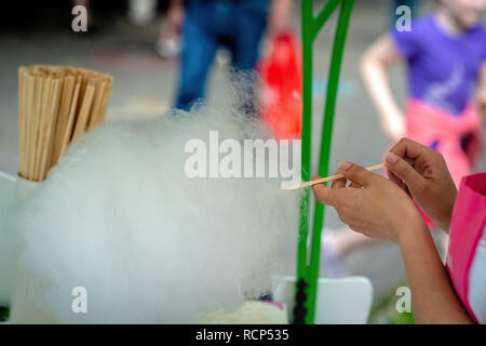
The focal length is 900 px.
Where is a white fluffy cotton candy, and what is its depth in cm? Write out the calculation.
Location: (153, 225)
Edge pixels: (19, 247), (298, 203)
Span in the image = √((298 - 19)² + (247 - 203)²) = 282 px
Real span ≈ 41.3 cm
Depth = focal length × real span / span in the image = 900 × 41.3 / 282 = 131.8 cm
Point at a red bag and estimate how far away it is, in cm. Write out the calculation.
Location: (283, 88)
Edge pixels: (282, 34), (283, 138)
Span in the image = √((283 - 282)² + (138 - 34)²) = 104 px
Real span ≈ 34.3 cm
Depth = focal length × real span / span in the image = 900 × 34.3 / 104 = 296.8 cm
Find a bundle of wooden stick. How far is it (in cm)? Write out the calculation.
Location: (56, 112)
Edge pixels: (19, 174), (83, 69)
Span in the image = √((83 - 19)² + (174 - 69)²) = 123 px
Real span ≈ 19.3 cm
Depth = focal length × real span / span in the image = 900 × 19.3 / 123 = 141.2 cm
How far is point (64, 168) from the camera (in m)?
1.350
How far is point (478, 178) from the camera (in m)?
1.234
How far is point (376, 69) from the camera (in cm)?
260.0
